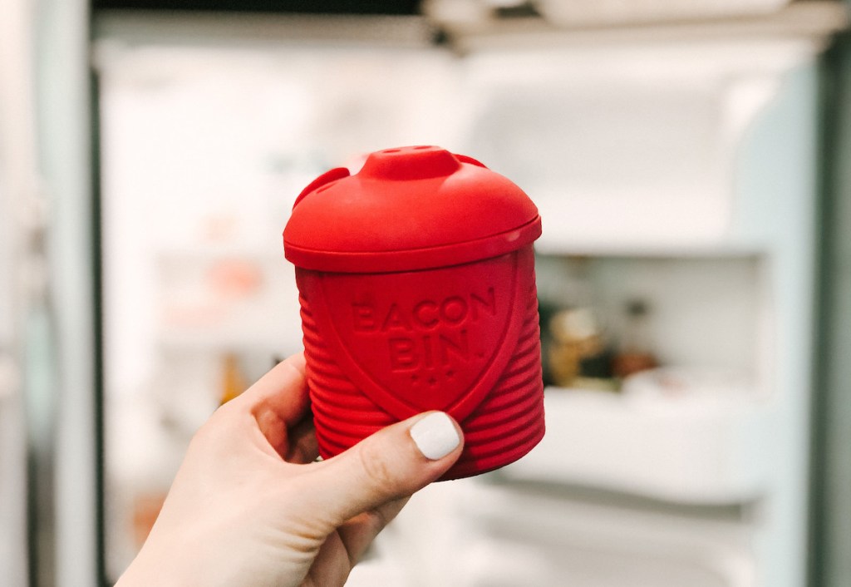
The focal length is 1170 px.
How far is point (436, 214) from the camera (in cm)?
40.7
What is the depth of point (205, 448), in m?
0.485
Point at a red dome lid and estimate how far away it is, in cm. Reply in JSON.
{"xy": [409, 214], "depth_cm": 40.6}
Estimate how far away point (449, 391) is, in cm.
42.2
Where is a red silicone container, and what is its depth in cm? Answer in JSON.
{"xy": [421, 302], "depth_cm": 41.2}
